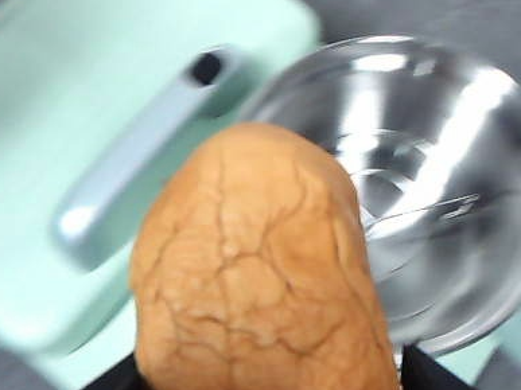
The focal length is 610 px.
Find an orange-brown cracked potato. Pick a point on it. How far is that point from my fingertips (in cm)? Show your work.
Where the fingertips would meet: at (278, 368), depth ~ 12.3 cm
Orange-brown cracked potato: at (267, 366), depth ~ 10.6 cm
Ahead = object depth - fingertip depth = 10.6 - 12.3 = -1.7 cm
Right of the fingertips ~ -0.2 cm
Down from the fingertips ~ -0.4 cm
Total distance = sqrt(ahead**2 + right**2 + down**2) = sqrt((-1.7)**2 + (-0.2)**2 + (-0.4)**2) = 1.8 cm
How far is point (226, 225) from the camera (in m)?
0.112
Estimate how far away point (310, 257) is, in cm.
11.1
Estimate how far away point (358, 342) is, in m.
0.109
